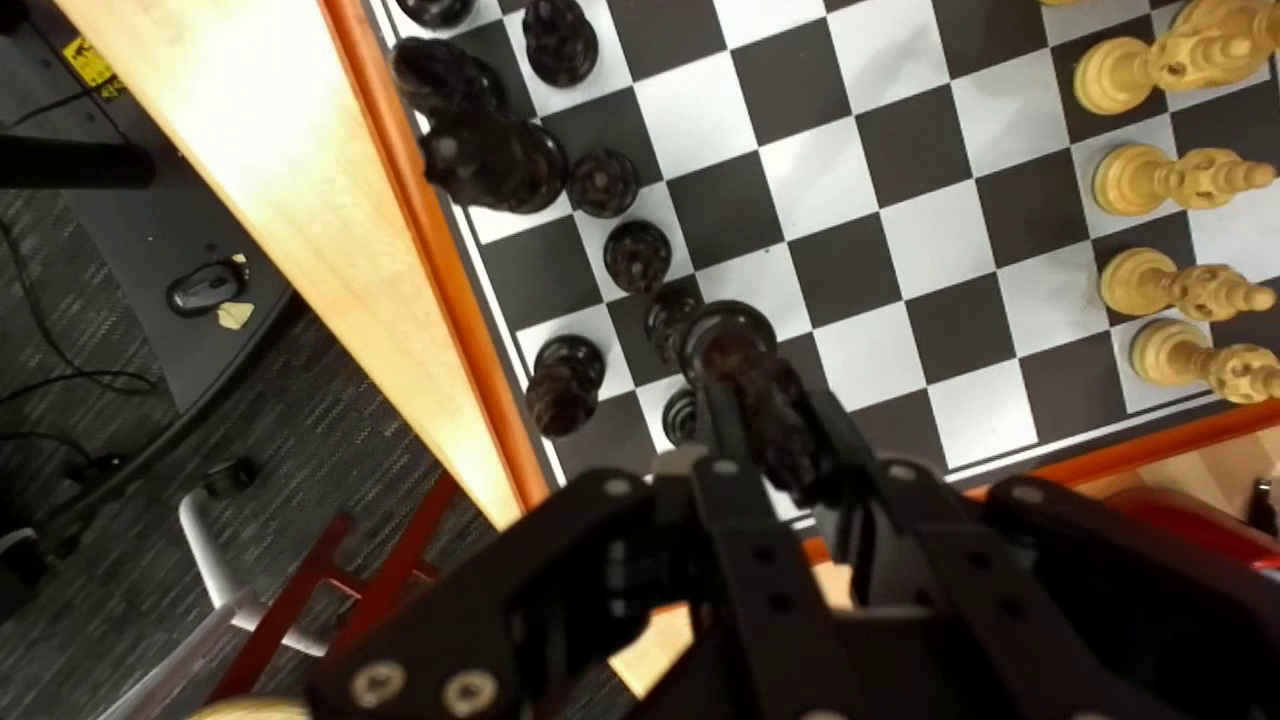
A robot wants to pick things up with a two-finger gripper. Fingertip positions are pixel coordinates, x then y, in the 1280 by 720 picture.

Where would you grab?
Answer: [[544, 472], [582, 309]]

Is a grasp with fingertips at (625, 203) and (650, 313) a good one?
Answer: Yes

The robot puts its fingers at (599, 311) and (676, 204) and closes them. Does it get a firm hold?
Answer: Yes

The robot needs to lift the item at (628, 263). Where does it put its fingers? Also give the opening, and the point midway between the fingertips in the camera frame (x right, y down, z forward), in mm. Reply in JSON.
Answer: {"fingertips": [[591, 262], [687, 255]], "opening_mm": 36, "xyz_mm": [0, -39, 279]}

